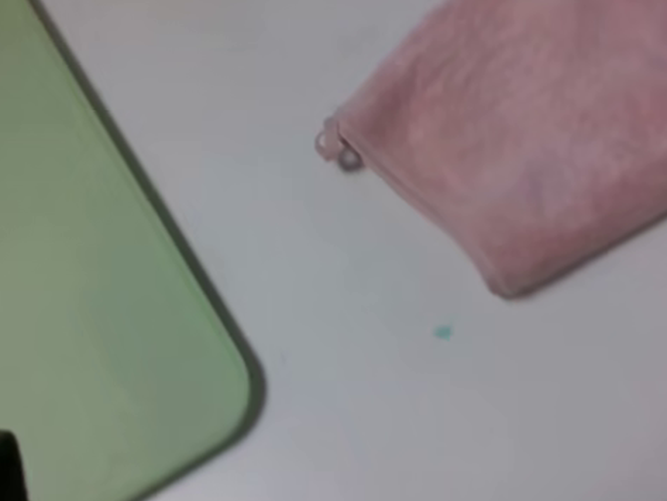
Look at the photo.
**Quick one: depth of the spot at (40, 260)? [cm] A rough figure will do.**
48 cm

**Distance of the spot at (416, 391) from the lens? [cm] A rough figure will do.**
43 cm

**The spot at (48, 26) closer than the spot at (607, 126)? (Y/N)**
N

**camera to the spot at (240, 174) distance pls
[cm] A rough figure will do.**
49 cm

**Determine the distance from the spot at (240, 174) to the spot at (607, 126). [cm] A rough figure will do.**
20 cm

